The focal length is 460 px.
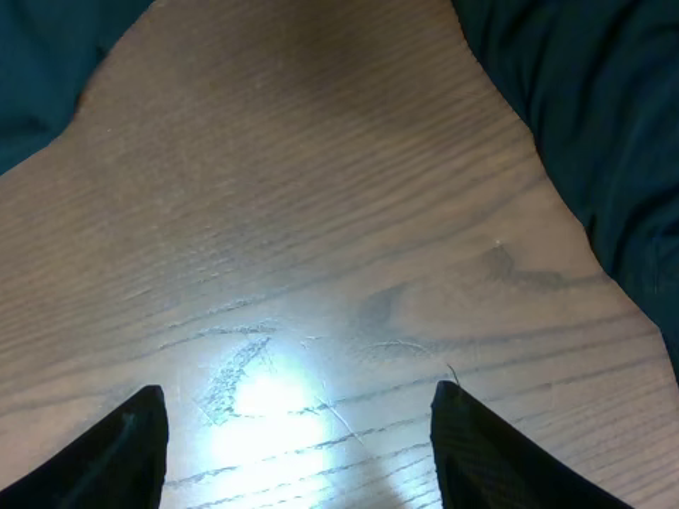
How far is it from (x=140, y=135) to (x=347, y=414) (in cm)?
19.0

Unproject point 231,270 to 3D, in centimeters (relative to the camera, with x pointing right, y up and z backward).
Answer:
(-5.9, -0.9, -24.5)

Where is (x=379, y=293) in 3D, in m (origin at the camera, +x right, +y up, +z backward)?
(0.021, -0.021, -0.250)

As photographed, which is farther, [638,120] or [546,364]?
[546,364]

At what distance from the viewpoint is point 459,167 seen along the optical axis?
243 mm

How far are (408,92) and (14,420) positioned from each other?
0.29 m

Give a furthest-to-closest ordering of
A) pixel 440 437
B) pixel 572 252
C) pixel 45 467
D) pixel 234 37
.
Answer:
pixel 572 252
pixel 234 37
pixel 440 437
pixel 45 467

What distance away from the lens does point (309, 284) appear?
248 millimetres

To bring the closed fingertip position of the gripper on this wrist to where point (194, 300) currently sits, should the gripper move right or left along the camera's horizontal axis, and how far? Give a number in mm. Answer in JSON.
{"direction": "left", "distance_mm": 71}

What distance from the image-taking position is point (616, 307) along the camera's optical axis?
25.6 centimetres

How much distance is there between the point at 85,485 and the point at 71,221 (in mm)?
218

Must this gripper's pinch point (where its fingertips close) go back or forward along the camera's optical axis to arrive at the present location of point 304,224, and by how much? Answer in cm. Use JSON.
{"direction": "forward", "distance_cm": 14.9}

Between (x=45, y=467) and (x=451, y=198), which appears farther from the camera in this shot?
(x=451, y=198)

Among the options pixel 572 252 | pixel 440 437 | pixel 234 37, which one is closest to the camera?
pixel 440 437

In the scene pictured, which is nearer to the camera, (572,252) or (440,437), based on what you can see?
(440,437)

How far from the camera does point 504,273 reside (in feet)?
0.82

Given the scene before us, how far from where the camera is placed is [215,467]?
0.26 m

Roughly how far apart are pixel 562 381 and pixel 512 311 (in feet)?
0.16

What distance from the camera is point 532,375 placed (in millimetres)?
259

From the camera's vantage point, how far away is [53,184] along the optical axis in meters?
0.23

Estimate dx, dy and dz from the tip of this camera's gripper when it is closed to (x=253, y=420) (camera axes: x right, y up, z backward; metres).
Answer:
(-0.039, -0.059, -0.161)

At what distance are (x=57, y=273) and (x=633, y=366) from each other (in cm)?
31.8

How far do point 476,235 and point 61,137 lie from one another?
22.7 cm

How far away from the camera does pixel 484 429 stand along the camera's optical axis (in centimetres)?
7.5

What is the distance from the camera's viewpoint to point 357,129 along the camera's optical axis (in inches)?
9.40

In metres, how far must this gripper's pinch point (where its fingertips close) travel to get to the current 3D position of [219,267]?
0.16

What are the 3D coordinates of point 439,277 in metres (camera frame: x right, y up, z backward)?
(0.052, -0.012, -0.250)
